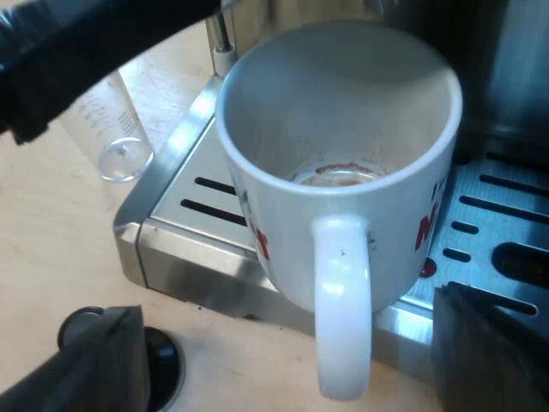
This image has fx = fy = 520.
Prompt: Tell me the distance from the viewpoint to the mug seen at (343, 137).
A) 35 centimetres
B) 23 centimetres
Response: B

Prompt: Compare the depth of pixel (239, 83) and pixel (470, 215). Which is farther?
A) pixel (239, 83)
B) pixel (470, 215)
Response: B

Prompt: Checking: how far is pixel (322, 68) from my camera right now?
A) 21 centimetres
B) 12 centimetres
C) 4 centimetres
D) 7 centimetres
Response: A

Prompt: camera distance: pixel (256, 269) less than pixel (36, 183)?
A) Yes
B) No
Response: A

